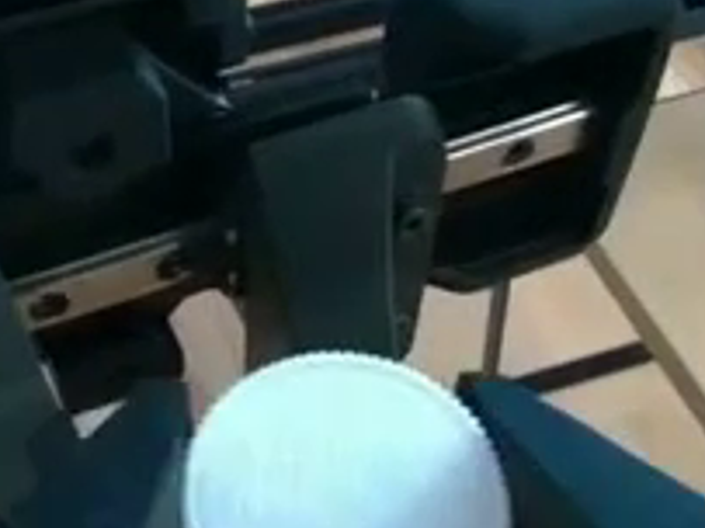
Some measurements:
Between pixel <175, 456> and pixel <74, 314>, the object deeper in the scene is pixel <74, 314>.
Looking through the camera, pixel <95, 269> is about 150 millimeters away.
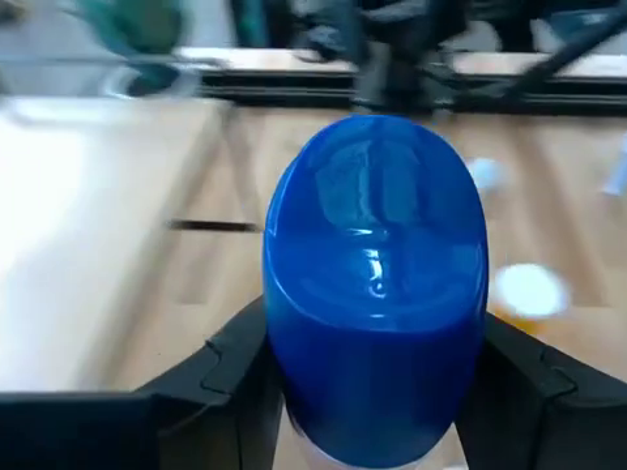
Between pixel <433, 75> and pixel <598, 195>, the object deeper in the scene is pixel <433, 75>.
Looking through the camera, pixel <69, 308> is about 211 millimeters away.
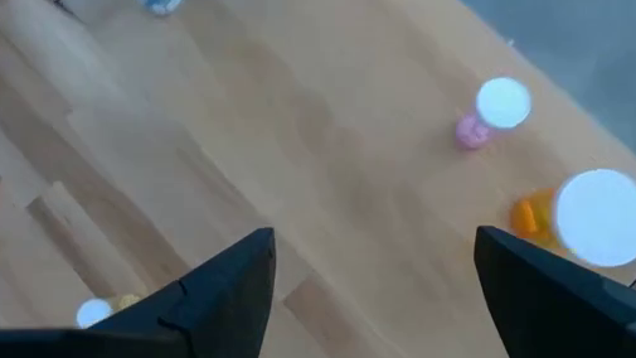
Between pixel <200, 327> and pixel <461, 138>, the object deeper in the scene is pixel <461, 138>.
Looking through the camera, pixel <52, 260> is about 424 millimeters away.
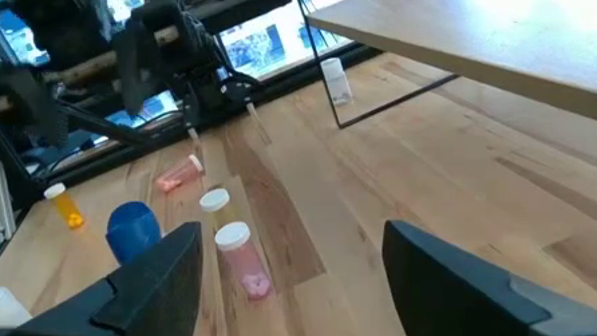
Between pixel <568, 138> and pixel <169, 165>, the object deeper in the scene is pixel <169, 165>.
Looking through the camera, pixel <139, 193> is about 597 millimeters away.
